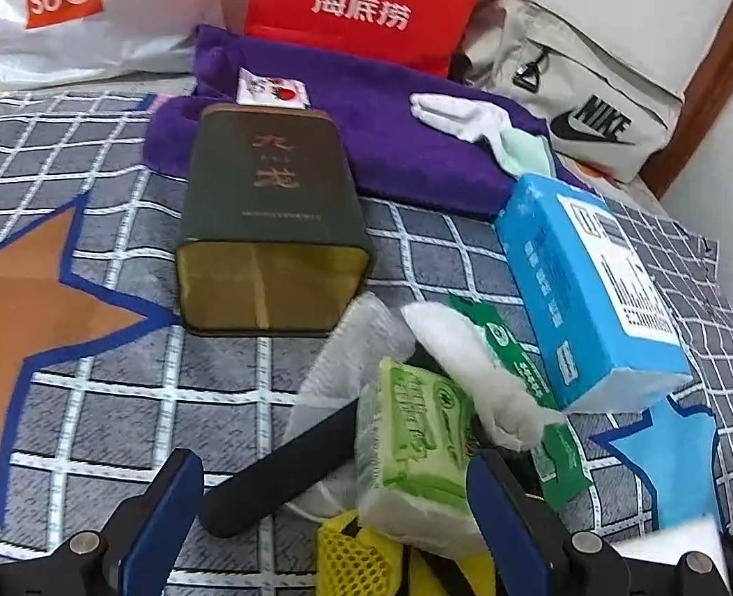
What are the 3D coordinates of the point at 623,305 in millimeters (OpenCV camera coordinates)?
(146, 1, 212)

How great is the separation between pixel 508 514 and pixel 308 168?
16.4cm

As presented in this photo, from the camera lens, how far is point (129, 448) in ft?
0.47

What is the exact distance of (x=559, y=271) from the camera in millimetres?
234

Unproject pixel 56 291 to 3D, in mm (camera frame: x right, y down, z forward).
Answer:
(-158, -8, 178)

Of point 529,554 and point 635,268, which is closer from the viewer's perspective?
point 529,554

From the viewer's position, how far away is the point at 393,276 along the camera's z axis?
25.4cm

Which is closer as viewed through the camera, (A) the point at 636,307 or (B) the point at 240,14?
(A) the point at 636,307

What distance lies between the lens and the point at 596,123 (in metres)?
0.45

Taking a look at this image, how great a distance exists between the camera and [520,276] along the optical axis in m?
0.28

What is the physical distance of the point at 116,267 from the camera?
0.20 meters

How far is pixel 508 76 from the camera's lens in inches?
17.09

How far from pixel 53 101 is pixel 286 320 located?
1.046ft

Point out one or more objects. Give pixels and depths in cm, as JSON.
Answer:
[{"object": "green tissue pack", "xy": [413, 447], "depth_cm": 13.7}, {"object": "grey checked cloth", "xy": [93, 443], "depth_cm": 14.0}]

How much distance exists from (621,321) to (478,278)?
9.9cm

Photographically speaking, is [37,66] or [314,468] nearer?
[314,468]

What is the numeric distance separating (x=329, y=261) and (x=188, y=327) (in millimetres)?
76

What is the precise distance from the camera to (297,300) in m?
0.19
